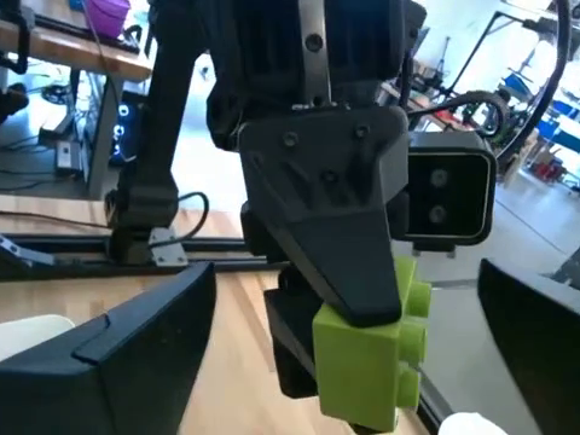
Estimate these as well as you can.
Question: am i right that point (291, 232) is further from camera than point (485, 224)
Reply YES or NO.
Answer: NO.

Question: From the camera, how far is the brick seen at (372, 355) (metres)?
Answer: 0.089 m.

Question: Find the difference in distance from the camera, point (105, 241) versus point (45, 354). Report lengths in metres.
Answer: 0.559 m.

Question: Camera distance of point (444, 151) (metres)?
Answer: 0.181 m.

